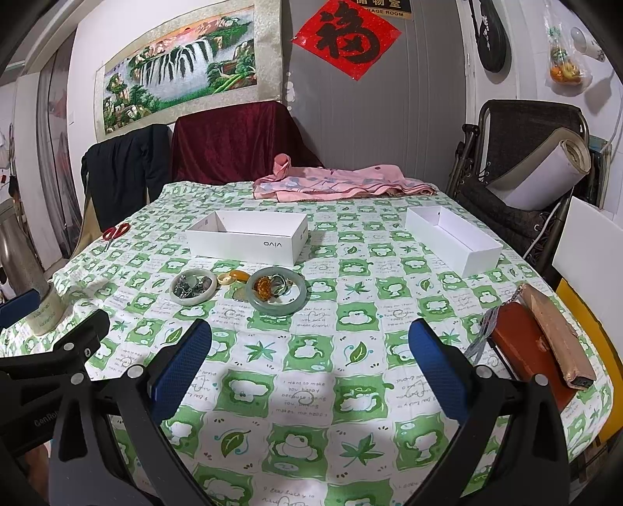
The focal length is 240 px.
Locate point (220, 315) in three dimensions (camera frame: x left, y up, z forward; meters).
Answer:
(0.101, -0.069, 0.252)

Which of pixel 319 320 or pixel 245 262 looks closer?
pixel 319 320

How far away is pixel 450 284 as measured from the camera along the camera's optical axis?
0.946ft

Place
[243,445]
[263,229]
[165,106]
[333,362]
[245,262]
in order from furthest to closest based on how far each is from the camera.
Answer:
1. [165,106]
2. [263,229]
3. [245,262]
4. [333,362]
5. [243,445]

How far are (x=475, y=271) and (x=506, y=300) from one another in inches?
2.73

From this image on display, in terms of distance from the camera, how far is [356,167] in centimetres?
94.1

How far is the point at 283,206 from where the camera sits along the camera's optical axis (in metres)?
0.57

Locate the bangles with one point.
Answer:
(277, 290)

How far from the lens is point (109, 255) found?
0.38 m

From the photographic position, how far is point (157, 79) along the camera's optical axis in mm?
741

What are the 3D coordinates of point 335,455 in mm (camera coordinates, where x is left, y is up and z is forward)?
(-18, -141, 124)

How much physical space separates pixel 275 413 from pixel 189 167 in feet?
2.91

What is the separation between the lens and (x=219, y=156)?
2.489ft

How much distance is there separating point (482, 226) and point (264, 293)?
510 mm

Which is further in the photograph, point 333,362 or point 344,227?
point 344,227

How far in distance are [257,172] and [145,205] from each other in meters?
0.61

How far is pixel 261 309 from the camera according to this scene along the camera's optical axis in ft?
0.83

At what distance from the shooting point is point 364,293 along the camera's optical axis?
283 millimetres
